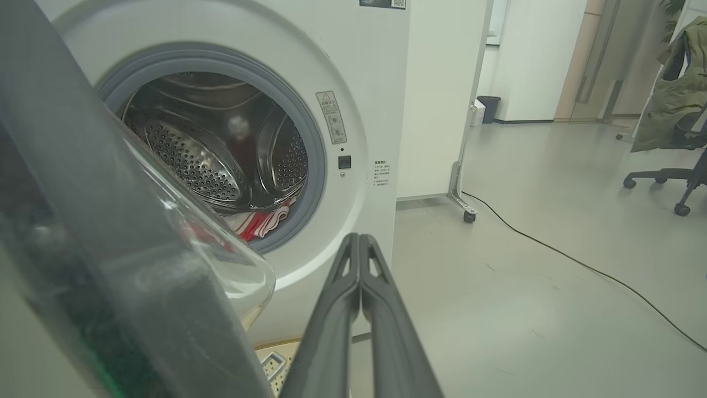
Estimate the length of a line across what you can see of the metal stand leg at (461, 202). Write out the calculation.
True size ~ 23.8 cm
Endpoints: (451, 173), (468, 222)
Apparent size = sqrt((468 - 451)**2 + (222 - 173)**2) = 52 px
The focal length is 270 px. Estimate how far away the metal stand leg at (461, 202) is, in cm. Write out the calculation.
Distance from the camera = focal length * true size / apparent size = 270 * 23.8 / 52 = 123.6 cm
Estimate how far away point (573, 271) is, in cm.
90.4
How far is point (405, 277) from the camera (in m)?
0.878
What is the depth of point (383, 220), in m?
0.512
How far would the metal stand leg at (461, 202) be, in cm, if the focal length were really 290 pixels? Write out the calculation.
Distance from the camera = focal length * true size / apparent size = 290 * 23.8 / 52 = 132.7 cm
